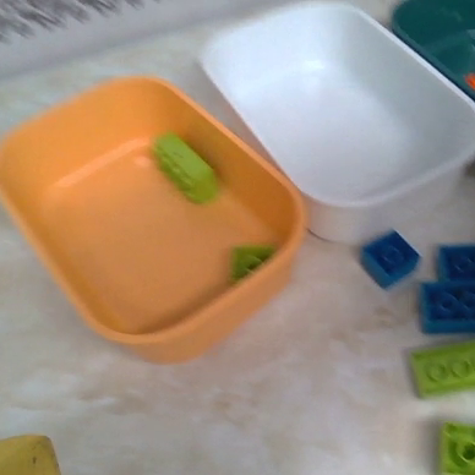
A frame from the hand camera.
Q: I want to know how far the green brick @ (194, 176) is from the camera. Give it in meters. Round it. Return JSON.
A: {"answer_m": 0.39}
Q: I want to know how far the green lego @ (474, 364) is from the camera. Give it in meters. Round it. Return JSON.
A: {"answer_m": 0.32}
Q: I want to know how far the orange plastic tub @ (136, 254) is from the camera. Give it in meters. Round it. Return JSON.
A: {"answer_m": 0.39}
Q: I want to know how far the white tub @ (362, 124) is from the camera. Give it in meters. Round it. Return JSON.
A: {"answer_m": 0.46}
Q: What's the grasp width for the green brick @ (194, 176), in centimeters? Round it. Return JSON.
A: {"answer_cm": 3}
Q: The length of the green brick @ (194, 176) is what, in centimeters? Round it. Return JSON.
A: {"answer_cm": 7}
